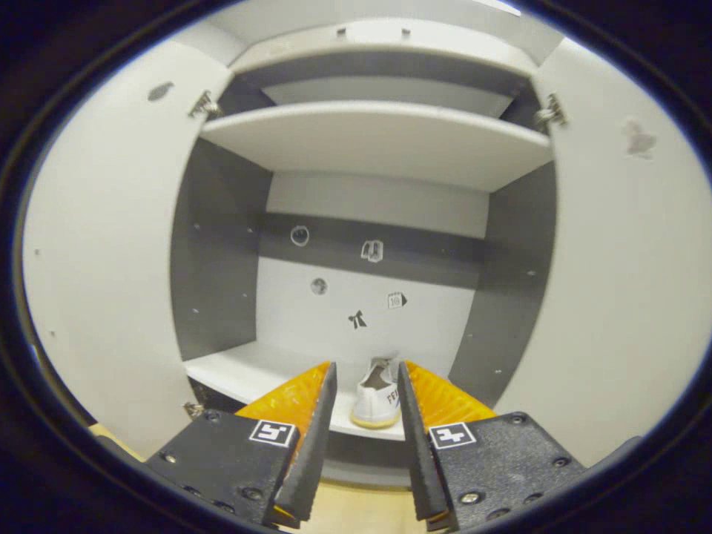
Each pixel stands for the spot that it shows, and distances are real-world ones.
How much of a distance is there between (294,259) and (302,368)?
0.896 ft

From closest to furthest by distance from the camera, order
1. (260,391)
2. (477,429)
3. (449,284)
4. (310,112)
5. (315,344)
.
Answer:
1. (477,429)
2. (310,112)
3. (260,391)
4. (449,284)
5. (315,344)

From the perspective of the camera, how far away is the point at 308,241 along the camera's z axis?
52.4cm

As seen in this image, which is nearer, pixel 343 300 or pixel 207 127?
pixel 207 127

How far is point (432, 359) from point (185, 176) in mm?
624

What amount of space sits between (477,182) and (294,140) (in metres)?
0.34

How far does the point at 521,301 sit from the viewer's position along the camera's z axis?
0.24 meters

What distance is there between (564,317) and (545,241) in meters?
0.11

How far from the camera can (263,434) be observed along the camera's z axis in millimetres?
58

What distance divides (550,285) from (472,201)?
32.6cm

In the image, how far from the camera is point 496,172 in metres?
0.31

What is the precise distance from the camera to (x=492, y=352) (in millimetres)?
294

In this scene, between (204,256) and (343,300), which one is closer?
(204,256)

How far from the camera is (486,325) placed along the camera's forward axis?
34.8cm

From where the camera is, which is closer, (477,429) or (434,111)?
(477,429)

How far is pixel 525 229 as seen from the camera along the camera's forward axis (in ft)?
0.86

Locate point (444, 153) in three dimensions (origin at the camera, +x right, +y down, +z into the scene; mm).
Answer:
(130, -194, 300)

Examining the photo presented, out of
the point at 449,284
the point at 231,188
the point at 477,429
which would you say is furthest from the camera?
the point at 449,284

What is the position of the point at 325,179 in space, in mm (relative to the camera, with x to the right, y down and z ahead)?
(-72, -229, 511)

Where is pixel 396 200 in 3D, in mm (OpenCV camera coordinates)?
(85, -162, 487)

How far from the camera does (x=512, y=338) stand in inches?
9.64

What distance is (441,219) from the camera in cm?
46.8

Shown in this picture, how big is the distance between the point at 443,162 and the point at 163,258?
0.46 metres
